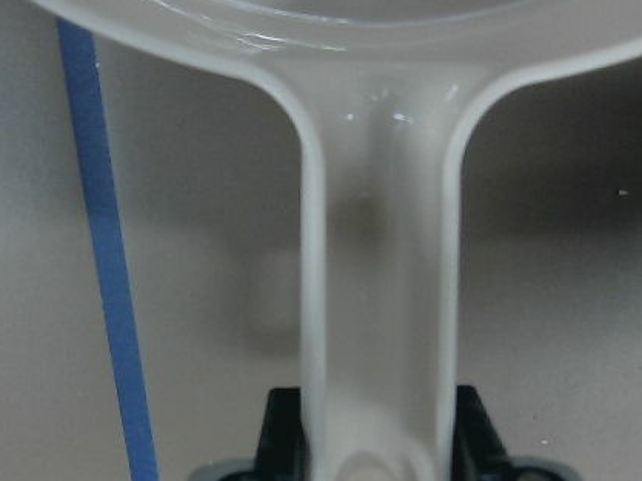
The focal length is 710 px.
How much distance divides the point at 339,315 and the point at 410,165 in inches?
1.38

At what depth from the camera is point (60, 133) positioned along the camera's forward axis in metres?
0.21

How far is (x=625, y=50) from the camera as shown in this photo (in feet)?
0.46

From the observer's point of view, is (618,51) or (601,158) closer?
(618,51)

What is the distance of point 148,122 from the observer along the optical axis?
210mm

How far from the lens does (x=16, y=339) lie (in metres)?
0.23

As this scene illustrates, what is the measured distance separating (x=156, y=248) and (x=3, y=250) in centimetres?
4.8

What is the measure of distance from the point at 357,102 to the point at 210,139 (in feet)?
0.24

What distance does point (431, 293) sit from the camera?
15.1 centimetres

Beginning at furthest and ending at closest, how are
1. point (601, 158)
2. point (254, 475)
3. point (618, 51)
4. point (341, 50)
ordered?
point (601, 158), point (341, 50), point (618, 51), point (254, 475)

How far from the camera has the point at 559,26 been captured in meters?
0.16

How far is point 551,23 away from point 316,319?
8.8 centimetres

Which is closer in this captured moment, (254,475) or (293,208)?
(254,475)

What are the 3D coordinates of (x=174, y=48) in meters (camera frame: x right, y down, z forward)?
(-0.028, -0.037, 0.139)

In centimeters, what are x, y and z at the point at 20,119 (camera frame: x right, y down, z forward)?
(-8.9, -3.6, 21.0)

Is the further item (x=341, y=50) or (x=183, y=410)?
(x=183, y=410)

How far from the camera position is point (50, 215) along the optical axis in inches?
8.58

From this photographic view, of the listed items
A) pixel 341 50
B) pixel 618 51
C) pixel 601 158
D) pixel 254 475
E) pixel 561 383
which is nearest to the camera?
pixel 254 475

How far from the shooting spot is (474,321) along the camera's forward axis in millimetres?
228

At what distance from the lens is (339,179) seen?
0.15 m

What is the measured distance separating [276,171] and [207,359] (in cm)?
6.6

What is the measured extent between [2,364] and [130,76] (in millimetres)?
104

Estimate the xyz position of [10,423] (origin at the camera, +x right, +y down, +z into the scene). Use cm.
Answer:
(-10.4, 6.1, 23.7)
